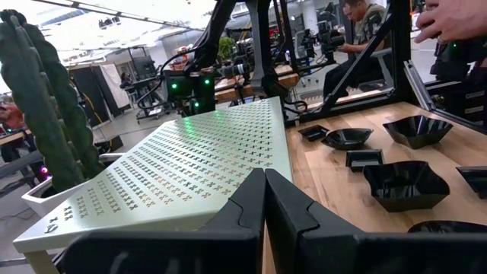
What's the gripper-frame vertical offset between the gripper's line and the glossy black leaf-shaped mini plate at x=408, y=189?
Down 0.177 m.
Which way is the glossy black leaf-shaped mini plate at x=408, y=189 from the fingertips, left or right, and how far?
Right 0.280 m.
How far forward of the tool tip is the glossy black leaf-shaped mini plate at x=408, y=189, along the tool axis?
Roughly 0.285 m.
